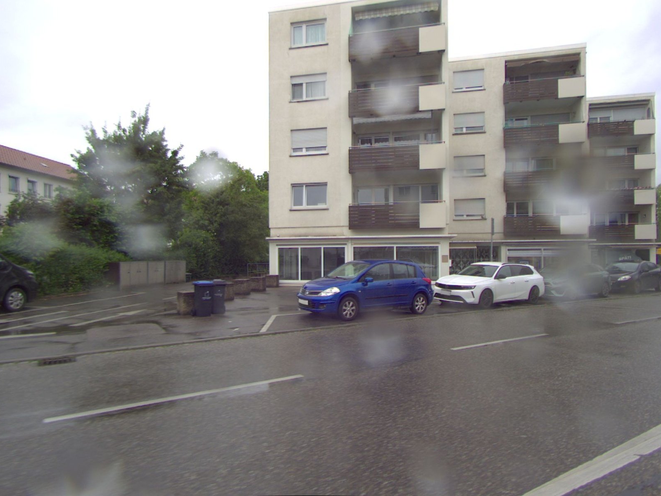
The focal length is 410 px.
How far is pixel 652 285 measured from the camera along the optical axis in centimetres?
2100

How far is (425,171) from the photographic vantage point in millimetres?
21529

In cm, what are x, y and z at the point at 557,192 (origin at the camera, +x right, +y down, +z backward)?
(1524, -359, -2818)

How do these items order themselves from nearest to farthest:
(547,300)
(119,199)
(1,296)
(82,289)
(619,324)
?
(619,324) → (1,296) → (547,300) → (82,289) → (119,199)

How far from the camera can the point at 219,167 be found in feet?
132

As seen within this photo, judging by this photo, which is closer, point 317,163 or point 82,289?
point 82,289

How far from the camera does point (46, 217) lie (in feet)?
56.8

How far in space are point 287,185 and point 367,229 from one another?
4.77m

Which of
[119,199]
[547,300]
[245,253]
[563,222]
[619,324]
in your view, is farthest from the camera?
[245,253]

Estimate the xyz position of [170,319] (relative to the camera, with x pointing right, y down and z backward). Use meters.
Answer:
(-3.94, 1.69, -9.82)

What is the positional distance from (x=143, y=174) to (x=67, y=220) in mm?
5814

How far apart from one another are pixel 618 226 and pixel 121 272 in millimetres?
37401

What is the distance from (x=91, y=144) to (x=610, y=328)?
2338cm

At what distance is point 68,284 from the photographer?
16.1m

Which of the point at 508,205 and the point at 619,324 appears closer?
the point at 619,324

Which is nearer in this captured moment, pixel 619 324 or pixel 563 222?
pixel 619 324

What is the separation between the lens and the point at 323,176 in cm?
2113

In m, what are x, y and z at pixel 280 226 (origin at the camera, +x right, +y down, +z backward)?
(-2.68, -1.12, -21.54)

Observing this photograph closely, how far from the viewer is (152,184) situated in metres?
22.1

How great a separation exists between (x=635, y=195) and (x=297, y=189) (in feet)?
94.1

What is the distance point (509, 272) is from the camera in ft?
47.4

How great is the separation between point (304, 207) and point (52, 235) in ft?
37.0

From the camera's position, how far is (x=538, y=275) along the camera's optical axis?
50.8ft
